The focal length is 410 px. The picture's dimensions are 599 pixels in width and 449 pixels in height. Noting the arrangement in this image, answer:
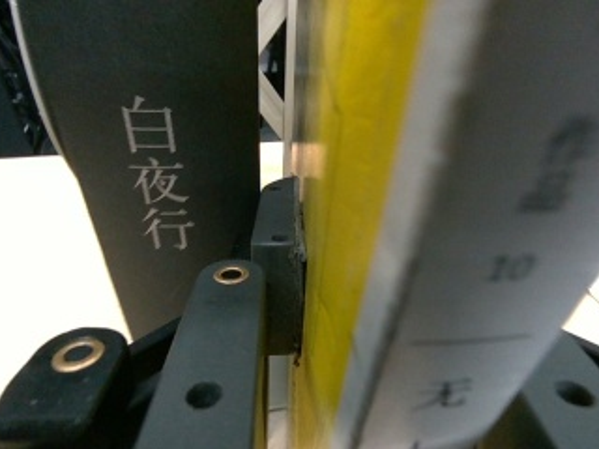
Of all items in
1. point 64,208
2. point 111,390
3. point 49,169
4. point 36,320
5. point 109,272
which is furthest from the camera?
point 49,169

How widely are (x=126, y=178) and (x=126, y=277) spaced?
0.092 ft

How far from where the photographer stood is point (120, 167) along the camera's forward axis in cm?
8.2

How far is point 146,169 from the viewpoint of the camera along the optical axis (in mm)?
82

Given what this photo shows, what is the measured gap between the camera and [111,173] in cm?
8.2

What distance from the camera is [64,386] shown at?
0.180 ft

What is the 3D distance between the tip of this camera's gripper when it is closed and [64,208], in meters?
0.236

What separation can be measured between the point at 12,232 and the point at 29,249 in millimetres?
24

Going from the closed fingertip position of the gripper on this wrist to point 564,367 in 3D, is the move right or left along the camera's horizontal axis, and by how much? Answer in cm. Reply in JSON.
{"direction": "right", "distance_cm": 2.5}

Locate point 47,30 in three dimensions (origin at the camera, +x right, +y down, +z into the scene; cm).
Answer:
(-4.1, -3.2, 6.7)

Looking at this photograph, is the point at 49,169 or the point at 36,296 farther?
the point at 49,169

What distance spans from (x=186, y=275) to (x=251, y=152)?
33 mm

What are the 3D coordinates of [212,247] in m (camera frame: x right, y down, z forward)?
(-0.019, 0.005, 0.089)

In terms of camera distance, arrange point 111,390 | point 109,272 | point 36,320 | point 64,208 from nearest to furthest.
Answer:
point 111,390, point 109,272, point 36,320, point 64,208

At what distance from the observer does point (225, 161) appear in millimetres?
84

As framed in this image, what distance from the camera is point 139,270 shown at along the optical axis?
0.098 m

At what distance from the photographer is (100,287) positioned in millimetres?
220

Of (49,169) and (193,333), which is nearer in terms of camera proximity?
(193,333)

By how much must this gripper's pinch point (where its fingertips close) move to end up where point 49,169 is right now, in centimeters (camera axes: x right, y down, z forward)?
(-20.5, -4.5, 20.4)

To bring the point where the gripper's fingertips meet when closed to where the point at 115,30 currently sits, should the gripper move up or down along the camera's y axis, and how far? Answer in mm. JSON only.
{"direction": "up", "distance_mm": 34}

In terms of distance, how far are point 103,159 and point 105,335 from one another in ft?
0.115

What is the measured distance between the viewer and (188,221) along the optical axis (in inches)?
3.57

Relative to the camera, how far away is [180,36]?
6.9 cm

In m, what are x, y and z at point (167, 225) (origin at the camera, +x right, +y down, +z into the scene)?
(-0.029, 0.000, 0.090)

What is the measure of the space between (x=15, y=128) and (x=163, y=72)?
147.3cm

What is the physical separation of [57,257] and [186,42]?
0.213 metres
